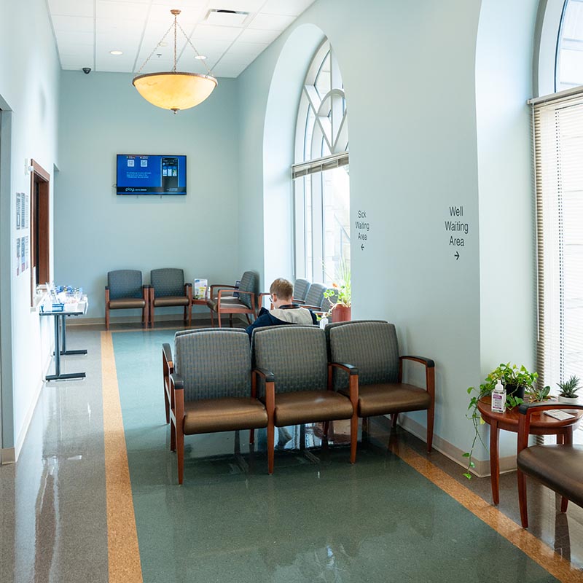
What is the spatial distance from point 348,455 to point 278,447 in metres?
0.53

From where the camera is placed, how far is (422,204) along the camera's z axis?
187 inches

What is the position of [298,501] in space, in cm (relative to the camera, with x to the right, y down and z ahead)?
(4, 123, 375)

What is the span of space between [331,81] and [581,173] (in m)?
4.48

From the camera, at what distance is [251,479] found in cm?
409

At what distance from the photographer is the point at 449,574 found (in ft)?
9.75

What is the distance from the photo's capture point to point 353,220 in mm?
5945

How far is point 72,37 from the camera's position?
823 cm

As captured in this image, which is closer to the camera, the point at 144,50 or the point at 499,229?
the point at 499,229

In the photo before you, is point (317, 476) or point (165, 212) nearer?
point (317, 476)

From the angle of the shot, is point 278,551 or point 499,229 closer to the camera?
point 278,551

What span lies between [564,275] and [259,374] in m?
2.14

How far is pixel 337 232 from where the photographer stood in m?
8.07

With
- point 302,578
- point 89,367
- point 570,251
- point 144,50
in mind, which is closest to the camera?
point 302,578

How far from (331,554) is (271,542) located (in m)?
0.33

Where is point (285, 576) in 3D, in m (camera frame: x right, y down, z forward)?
(-0.03, 1.31, 2.96)

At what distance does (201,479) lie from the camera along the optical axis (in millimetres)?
4098

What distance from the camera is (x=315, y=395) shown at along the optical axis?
4410mm

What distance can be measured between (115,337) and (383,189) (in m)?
5.31

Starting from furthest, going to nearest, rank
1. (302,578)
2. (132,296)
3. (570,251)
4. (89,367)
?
(132,296), (89,367), (570,251), (302,578)

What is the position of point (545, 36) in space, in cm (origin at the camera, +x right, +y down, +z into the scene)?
(165, -166, 418)

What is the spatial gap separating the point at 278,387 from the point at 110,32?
5589mm

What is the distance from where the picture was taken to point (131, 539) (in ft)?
10.8
